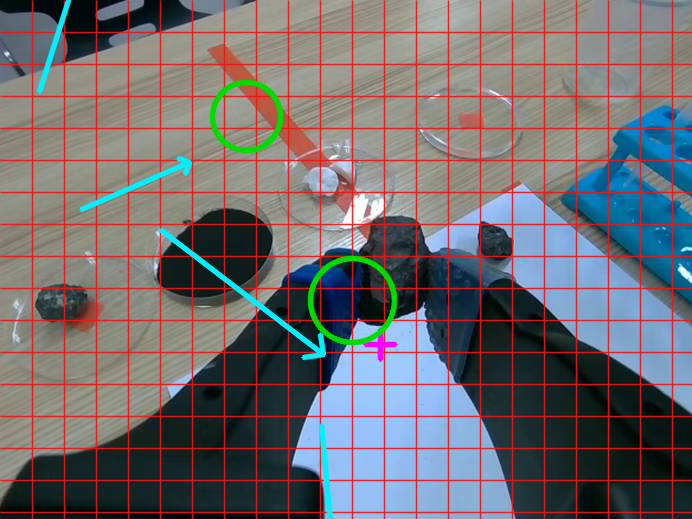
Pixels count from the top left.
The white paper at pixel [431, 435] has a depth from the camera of 0.244 m.
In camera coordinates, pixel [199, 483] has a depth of 0.049 m.
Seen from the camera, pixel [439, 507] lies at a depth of 0.224 m.
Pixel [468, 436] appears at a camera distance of 0.243 m.
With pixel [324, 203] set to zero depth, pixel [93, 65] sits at 0.110 m.
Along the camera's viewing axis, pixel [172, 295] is 0.290 m out.
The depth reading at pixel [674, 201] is 0.319 m.
